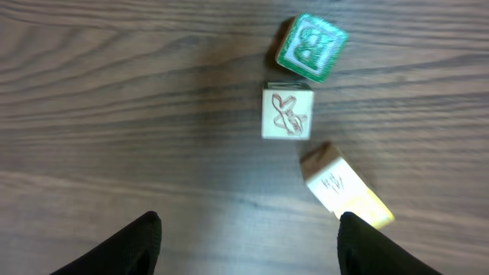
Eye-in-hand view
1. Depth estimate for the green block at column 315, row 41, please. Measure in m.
The depth is 0.134 m.
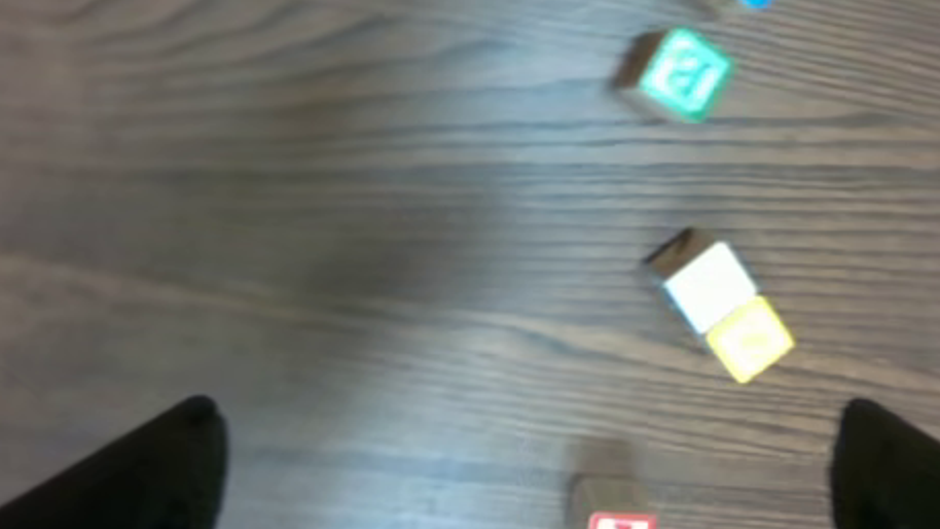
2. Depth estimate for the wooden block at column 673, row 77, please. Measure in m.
The depth is 0.265 m.
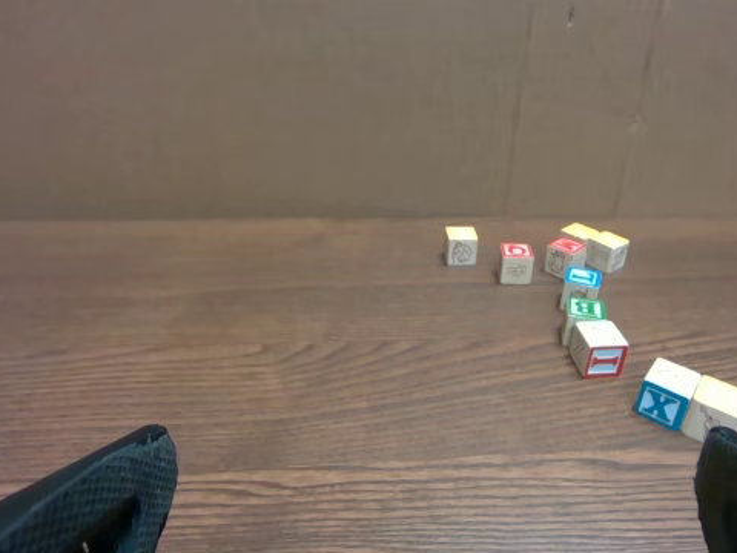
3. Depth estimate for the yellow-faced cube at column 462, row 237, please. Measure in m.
The depth is 0.493 m.
